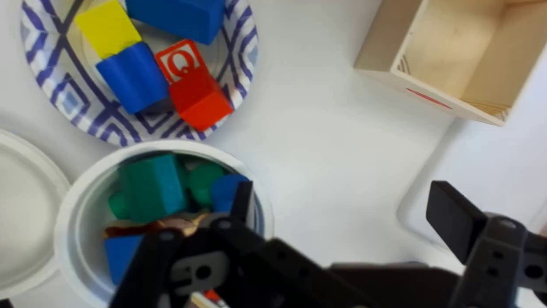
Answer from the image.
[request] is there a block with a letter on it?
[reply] Yes, a red block has a letter on it.
[request] closest to cam between the patterned bowl seen at 247,45 and the point at 463,39?
[reply] It looks like the patterned bowl seen at 247,45 is nearer.
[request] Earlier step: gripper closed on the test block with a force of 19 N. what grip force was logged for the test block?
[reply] The logged grip force was 19 N.
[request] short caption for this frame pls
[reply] Gripper above dishes of colorful blocks
[request] Which is closer: the open wooden box seen at 435,45, the shallow white plate seen at 21,212?
[reply] The shallow white plate is closest.
[request] Could you figure out which of the white bowl seen at 65,243 and the point at 491,63 is farther away?
[reply] The point at 491,63 is more distant.
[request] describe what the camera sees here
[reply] A black gripper is over a white table with a patterned plate and a white bowl holding colored blocks, plus an open wooden box and a plain white dish.
